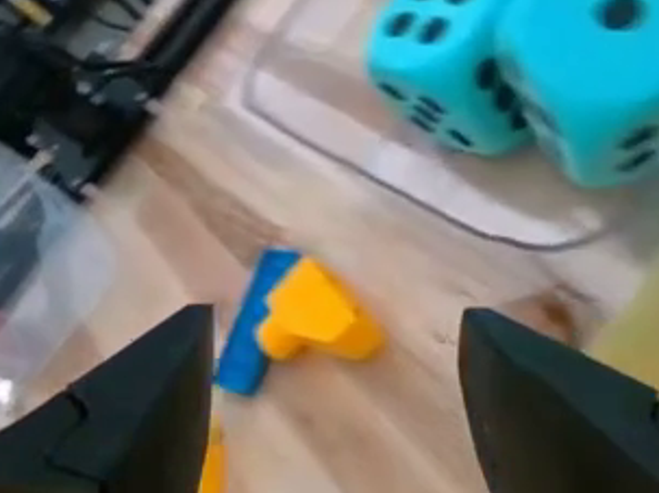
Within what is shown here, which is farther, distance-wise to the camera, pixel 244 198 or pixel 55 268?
pixel 55 268

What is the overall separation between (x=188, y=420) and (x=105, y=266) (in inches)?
22.12

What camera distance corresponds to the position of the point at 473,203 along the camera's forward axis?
16.06 inches

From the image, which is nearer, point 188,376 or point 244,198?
point 188,376

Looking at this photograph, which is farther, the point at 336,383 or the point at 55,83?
the point at 55,83

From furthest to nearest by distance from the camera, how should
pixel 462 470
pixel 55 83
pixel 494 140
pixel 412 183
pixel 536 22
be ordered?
pixel 55 83 > pixel 412 183 > pixel 494 140 > pixel 462 470 > pixel 536 22

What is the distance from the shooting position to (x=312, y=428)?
0.401 metres

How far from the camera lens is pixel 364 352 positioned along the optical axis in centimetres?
39.4

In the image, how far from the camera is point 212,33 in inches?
27.89

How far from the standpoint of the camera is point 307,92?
558mm

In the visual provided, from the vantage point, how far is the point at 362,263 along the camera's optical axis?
437 mm

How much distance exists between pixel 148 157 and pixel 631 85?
0.484 metres

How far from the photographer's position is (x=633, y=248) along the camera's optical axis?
1.115 feet

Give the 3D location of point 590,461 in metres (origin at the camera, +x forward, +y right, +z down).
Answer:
(0.074, 0.026, 0.021)

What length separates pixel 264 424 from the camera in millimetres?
424

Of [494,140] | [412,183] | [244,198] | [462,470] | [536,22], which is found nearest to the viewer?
[536,22]

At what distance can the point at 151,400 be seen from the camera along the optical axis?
72 mm

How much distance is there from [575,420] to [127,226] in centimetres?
59.1

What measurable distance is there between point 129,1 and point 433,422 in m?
1.427

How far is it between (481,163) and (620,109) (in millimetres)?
139

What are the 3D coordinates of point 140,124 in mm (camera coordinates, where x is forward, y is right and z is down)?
(701, -193, -124)

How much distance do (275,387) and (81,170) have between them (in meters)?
0.378

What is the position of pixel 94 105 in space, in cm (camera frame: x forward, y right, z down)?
(68.9, -23.7, -14.2)
